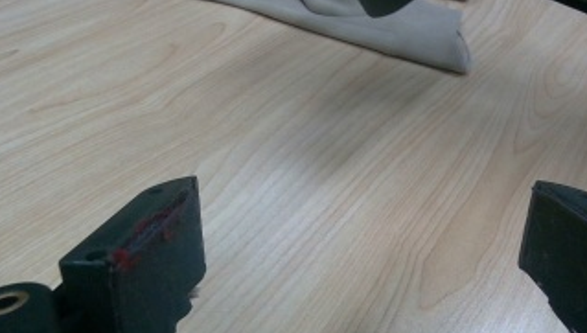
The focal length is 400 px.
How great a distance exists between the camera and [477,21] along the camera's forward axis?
34.2 cm

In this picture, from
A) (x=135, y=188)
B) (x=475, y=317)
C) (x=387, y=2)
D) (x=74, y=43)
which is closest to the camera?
(x=387, y=2)

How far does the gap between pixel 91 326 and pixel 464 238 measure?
0.577ft

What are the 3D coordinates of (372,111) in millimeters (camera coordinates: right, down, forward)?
(51, -35, 253)

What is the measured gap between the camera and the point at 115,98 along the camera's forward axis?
0.245m

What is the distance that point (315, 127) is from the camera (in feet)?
0.786

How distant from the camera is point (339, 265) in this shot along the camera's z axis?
0.180m

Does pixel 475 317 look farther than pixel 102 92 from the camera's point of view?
No

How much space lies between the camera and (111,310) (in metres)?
0.064

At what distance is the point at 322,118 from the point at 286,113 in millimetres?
23

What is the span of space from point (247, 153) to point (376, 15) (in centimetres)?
10.7

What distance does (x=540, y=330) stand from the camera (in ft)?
0.537

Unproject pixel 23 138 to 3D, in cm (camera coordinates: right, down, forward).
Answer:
(-14.0, -1.4, 22.0)

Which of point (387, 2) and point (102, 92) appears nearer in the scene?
point (387, 2)

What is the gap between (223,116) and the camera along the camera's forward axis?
0.789ft

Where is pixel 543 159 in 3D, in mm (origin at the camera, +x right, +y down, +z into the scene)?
(155, -5, 235)

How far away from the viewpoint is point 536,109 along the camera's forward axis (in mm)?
267

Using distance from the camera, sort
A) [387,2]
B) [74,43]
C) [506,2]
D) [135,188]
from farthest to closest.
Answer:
[506,2]
[74,43]
[135,188]
[387,2]

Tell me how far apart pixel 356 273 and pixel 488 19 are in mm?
285

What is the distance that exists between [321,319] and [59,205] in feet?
0.432

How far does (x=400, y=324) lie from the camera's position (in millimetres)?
163

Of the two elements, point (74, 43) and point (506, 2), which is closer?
point (74, 43)

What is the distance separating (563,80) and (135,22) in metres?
0.322
